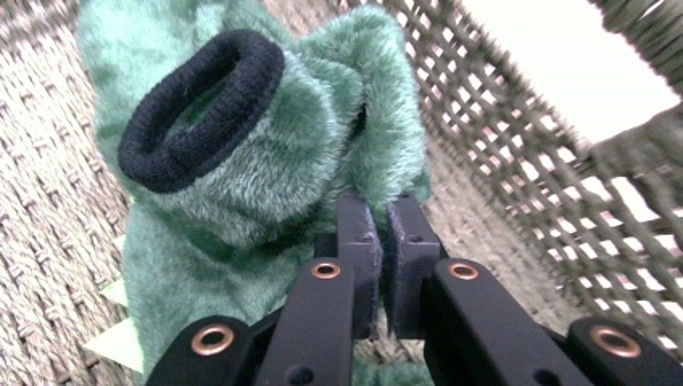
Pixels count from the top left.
Question: What is the depth value of pixel x=174, y=364 (cm)?
Answer: Somewhere near 5.0 centimetres.

Question: From the camera, how far is pixel x=629, y=63 (cm)?
Answer: Looks like 22.2 centimetres.

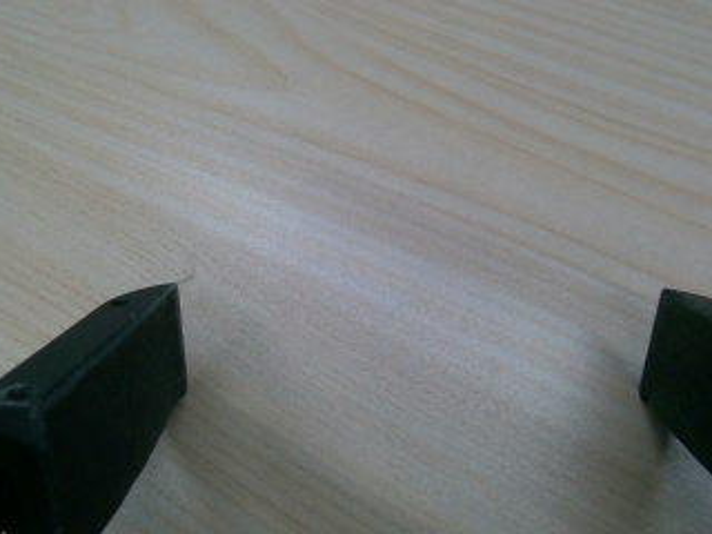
Question: What is the depth value of pixel x=466, y=248 (cm)?
Answer: Somewhere near 11.2 centimetres.

Question: From the camera, how far is pixel x=241, y=32 (cm)?
Answer: Looks like 14.8 centimetres.

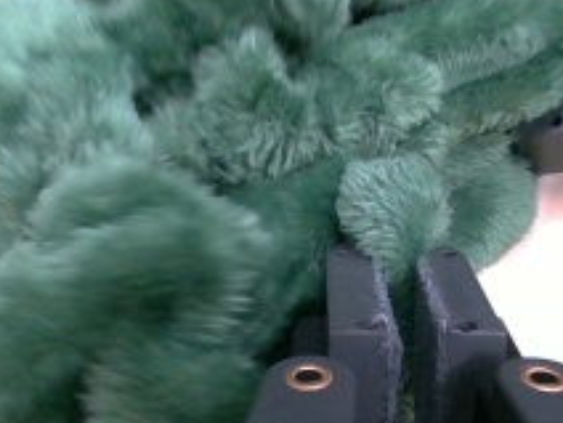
Question: What is the depth value of pixel x=365, y=320 (cm)?
Answer: Somewhere near 7.6 centimetres.

Question: From the camera, how far is pixel x=240, y=102 (cm)?
Answer: Looks like 9.1 centimetres.

